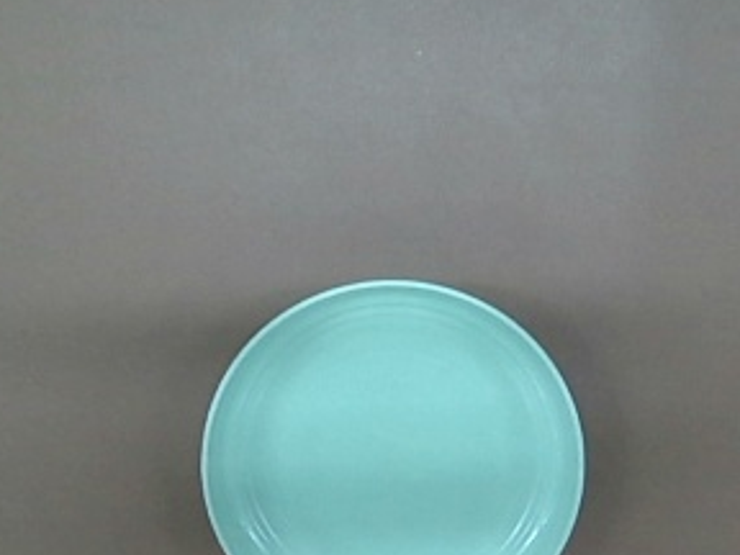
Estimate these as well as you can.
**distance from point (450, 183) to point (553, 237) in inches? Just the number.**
2.4

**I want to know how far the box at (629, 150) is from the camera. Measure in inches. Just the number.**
not visible

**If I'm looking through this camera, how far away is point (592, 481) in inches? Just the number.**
20.9

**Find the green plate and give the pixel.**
(394, 463)

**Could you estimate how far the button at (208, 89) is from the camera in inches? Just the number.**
not found

